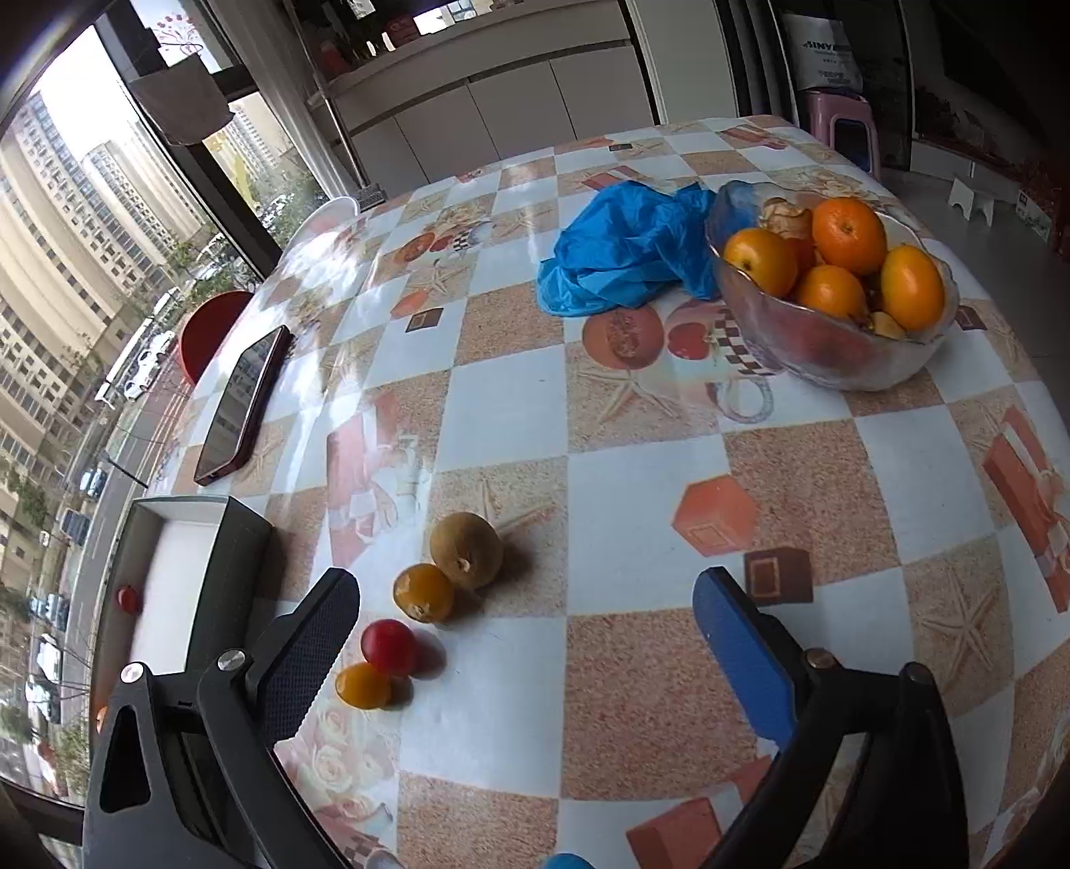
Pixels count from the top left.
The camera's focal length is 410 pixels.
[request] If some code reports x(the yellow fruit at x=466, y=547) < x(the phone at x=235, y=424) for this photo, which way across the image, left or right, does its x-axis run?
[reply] left
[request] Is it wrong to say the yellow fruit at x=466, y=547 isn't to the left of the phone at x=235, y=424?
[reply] no
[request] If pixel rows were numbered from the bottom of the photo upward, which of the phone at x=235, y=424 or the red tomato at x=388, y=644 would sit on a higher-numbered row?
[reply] the phone
